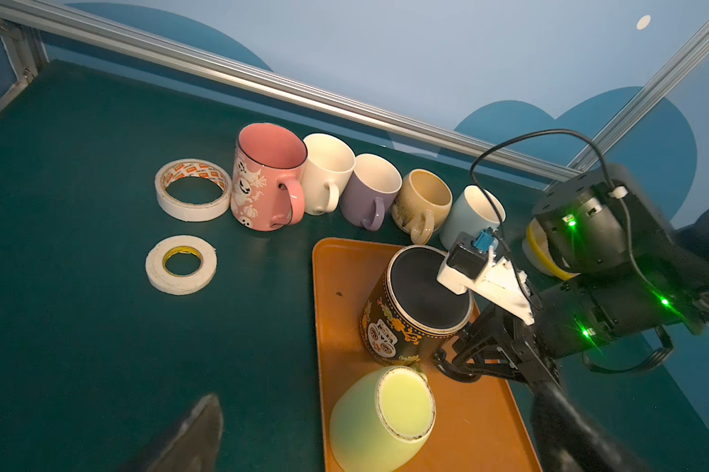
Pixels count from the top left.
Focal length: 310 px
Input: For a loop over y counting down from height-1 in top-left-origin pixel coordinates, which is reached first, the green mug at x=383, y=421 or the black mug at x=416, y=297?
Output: the green mug
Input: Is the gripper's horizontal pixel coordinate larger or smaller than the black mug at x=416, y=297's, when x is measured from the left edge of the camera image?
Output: smaller
